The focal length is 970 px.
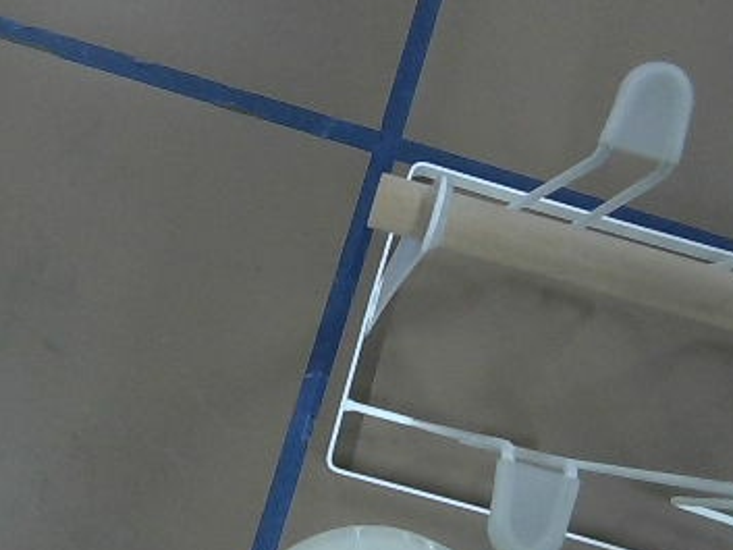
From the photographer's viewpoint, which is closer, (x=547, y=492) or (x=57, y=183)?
(x=547, y=492)

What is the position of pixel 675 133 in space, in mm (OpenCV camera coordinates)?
(79, -36, 257)

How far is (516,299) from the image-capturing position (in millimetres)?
410

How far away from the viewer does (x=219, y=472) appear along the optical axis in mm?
386

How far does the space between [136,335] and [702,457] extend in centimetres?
23.9

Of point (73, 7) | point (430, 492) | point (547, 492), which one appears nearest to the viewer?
point (547, 492)

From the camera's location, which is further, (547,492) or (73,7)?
(73,7)

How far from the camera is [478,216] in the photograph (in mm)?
231

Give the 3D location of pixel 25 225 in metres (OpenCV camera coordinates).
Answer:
(-0.143, -0.021, 0.401)

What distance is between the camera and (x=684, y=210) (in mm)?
424

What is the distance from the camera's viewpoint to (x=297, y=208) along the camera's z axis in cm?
41.1

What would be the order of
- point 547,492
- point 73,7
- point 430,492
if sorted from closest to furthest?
point 547,492, point 430,492, point 73,7

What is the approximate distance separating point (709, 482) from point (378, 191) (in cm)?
24.2

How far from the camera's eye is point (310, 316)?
0.40m

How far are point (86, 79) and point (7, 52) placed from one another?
3.6 cm

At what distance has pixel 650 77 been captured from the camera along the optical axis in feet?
0.84

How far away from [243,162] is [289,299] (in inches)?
2.45

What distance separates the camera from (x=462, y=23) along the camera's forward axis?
1.423ft

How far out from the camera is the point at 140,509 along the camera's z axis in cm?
38.1

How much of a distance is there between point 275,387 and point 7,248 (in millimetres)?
127

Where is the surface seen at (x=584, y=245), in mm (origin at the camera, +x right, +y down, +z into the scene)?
(51, -7, 231)

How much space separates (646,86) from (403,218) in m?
0.07
